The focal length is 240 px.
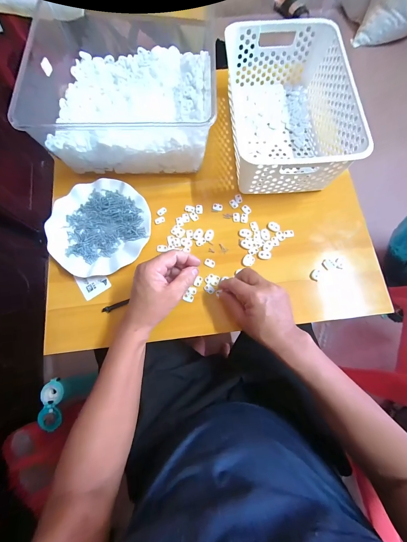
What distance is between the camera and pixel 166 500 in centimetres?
25.2

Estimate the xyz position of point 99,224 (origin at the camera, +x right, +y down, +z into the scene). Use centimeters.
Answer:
(-19.5, -8.8, 44.8)

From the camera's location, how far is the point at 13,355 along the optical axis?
714mm

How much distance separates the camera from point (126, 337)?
0.321m

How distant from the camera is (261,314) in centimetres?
33.0

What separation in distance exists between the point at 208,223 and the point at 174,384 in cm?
30.7

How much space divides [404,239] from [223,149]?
630 mm

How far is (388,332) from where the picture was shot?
2.821ft

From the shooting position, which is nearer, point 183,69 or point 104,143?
point 104,143

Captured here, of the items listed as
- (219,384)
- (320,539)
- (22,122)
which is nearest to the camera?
(320,539)

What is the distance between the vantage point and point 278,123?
1.673ft

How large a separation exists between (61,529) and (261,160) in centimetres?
60.8

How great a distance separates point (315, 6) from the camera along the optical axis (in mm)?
1404

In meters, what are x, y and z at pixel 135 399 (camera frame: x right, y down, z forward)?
(-0.098, 0.185, 0.344)

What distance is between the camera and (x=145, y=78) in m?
0.478

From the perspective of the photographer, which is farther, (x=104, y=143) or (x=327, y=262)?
(x=327, y=262)

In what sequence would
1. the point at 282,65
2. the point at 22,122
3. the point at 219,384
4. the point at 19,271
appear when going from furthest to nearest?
the point at 19,271 > the point at 282,65 > the point at 219,384 > the point at 22,122

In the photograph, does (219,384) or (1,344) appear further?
(1,344)

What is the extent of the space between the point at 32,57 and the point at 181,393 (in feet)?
2.023

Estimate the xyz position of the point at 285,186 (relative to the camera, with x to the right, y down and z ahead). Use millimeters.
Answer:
(151, -154, 436)

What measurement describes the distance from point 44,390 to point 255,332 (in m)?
0.639

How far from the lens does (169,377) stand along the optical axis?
0.446 metres

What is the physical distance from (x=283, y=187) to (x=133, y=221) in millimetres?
283
